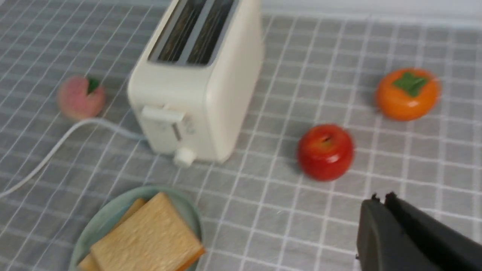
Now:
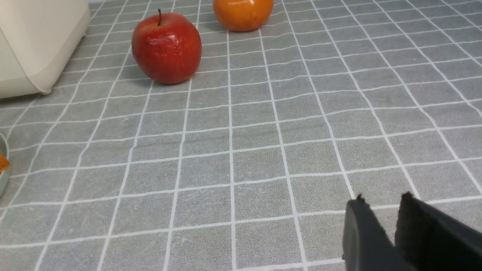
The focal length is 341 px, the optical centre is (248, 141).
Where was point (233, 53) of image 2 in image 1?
[380, 148]
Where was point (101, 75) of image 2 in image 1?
[265, 142]
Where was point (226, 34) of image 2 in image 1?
[378, 117]
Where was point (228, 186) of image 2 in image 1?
out of view
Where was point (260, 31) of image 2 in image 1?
[411, 122]
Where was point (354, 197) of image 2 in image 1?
out of view
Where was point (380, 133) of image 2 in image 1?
out of view
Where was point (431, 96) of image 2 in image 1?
out of view
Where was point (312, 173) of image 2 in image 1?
out of view
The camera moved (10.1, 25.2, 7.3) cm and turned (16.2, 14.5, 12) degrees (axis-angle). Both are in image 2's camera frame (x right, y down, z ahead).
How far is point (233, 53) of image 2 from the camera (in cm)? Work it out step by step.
Same point in image 1: (380, 148)
Lens distortion: small
With the camera's turn undone = (380, 148) rotated by (-16.2, -14.5, -12) degrees = (299, 225)
Disparity in y = 225 − 53 = 172 px
Pixels from centre = 225 − 141 = 84 px
Depth = (focal length × move down − pixels from centre × move ahead) / disparity = (341 × 25.2 − 84 × 7.3) / 172 = (8593.2 − 613.2) / 172 = 7980 / 172 = 46.4 cm
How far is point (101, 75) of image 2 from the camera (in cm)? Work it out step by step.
Same point in image 1: (265, 142)
Lens distortion: small
With the camera's turn undone = (265, 142) rotated by (-16.2, -14.5, -12) degrees = (187, 248)
Disparity in y = 248 − 75 = 173 px
Pixels from centre = 248 − 141 = 107 px
Depth = (focal length × move down − pixels from centre × move ahead) / disparity = (341 × 25.2 − 107 × 7.3) / 173 = (8593.2 − 781.1) / 173 = 7812.1 / 173 = 45.2 cm
